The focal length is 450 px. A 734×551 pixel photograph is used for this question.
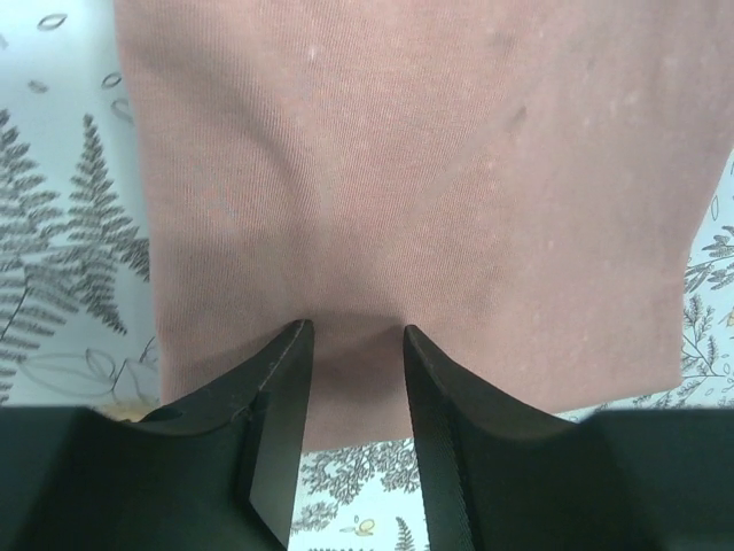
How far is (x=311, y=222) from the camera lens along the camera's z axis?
5.05 inches

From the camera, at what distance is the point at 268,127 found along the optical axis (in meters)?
0.115

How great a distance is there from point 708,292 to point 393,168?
201 mm

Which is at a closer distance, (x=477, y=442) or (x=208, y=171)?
(x=477, y=442)

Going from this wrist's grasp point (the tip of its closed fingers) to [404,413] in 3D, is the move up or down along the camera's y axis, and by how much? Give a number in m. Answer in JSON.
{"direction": "down", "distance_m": 0.033}

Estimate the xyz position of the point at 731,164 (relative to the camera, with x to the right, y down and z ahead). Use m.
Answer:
(0.163, -0.050, 0.194)

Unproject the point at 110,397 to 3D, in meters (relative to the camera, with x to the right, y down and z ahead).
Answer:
(-0.078, 0.037, 0.140)

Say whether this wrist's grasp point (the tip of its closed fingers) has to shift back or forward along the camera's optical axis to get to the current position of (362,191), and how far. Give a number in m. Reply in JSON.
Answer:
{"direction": "back", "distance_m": 0.019}

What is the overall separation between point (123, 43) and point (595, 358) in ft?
0.663

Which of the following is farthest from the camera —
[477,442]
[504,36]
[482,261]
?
[482,261]

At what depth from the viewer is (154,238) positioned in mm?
120

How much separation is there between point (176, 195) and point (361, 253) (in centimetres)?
5.4

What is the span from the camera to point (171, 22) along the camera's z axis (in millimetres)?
100

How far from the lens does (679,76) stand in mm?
153

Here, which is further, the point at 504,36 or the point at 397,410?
the point at 397,410

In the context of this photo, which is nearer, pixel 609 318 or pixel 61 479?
pixel 61 479

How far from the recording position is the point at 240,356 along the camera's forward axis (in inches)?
5.48

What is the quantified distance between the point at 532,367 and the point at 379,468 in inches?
3.10

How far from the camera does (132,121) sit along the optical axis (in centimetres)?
11.3

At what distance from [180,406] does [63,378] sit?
7.8 centimetres

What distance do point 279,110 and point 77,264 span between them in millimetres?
69

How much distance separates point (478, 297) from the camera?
0.158 m

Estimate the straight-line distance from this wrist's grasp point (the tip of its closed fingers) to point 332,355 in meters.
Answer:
0.010

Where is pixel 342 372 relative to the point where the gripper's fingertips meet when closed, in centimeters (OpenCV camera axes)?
(-0.4, 1.4, 0.4)

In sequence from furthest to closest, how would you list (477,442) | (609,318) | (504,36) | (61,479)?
(609,318), (504,36), (477,442), (61,479)

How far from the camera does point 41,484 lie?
3.1cm

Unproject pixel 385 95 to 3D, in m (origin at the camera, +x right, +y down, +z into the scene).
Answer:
(0.008, -0.051, 0.123)
